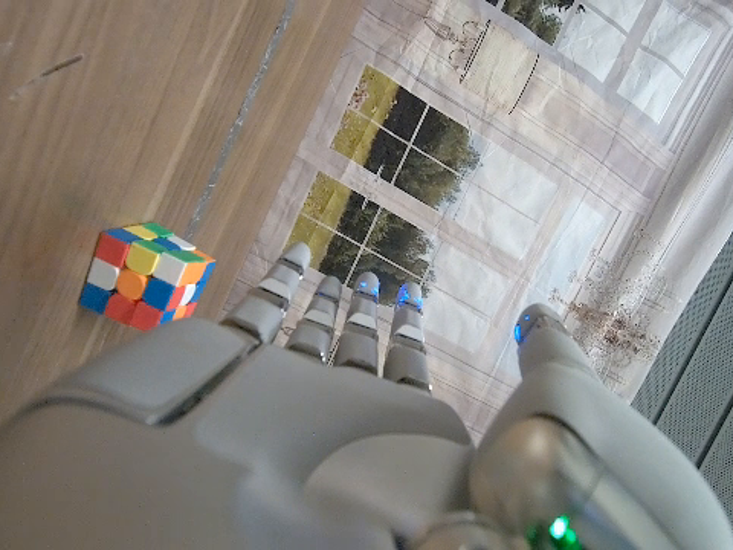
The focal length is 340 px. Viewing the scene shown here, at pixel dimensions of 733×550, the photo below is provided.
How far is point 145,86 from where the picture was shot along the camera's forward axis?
8.89 inches

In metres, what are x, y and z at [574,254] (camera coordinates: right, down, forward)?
(0.422, -0.038, 0.651)

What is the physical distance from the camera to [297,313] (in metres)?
0.648

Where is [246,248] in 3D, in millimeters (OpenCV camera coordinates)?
(-201, -41, 600)

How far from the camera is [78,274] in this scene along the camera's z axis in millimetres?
245

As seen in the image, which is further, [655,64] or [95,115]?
[655,64]

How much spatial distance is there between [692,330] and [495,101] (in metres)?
1.410

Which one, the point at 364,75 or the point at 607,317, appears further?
the point at 607,317

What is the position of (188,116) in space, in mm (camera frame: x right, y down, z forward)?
(-136, -113, 280)

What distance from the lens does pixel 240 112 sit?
35.6cm

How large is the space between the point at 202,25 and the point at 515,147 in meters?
0.547

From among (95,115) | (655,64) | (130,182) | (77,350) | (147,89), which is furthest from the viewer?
(655,64)

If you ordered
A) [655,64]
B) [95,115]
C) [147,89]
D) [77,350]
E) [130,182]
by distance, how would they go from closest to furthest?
[95,115], [147,89], [130,182], [77,350], [655,64]

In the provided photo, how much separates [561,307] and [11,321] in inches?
29.72

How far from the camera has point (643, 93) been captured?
615mm

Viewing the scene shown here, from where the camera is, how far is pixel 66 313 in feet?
0.831

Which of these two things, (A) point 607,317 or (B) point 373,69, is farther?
(A) point 607,317

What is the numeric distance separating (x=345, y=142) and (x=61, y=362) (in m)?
0.486

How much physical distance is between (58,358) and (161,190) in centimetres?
13.5

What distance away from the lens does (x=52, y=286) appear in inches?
9.01

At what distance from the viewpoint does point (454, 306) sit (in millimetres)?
654

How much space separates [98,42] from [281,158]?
37.8 cm

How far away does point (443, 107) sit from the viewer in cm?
61.8
